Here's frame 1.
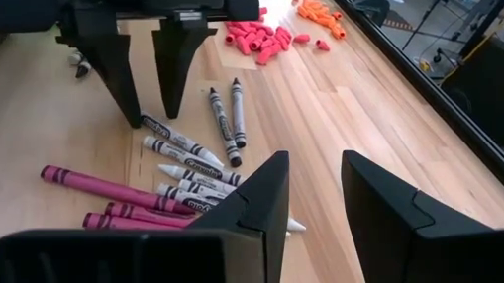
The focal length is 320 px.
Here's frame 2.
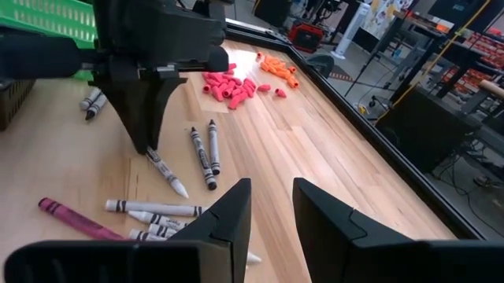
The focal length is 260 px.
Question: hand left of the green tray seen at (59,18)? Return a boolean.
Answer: false

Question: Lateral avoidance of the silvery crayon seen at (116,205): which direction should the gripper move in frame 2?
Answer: right

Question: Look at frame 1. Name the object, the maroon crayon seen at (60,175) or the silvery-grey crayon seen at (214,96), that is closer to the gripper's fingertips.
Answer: the maroon crayon

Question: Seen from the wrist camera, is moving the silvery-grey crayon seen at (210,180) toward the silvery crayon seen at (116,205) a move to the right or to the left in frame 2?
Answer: left

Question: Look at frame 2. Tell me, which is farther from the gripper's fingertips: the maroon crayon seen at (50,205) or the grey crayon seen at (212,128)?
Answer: the grey crayon

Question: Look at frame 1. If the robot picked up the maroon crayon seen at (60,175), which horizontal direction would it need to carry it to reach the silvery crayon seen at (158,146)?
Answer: right

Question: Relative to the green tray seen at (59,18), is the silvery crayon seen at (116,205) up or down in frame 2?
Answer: down

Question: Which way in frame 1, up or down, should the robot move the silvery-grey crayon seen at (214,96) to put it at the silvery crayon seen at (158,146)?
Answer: down

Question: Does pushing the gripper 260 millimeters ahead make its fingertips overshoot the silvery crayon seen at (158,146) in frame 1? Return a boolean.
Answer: true

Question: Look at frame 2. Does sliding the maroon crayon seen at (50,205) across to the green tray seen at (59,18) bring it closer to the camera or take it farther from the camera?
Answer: farther

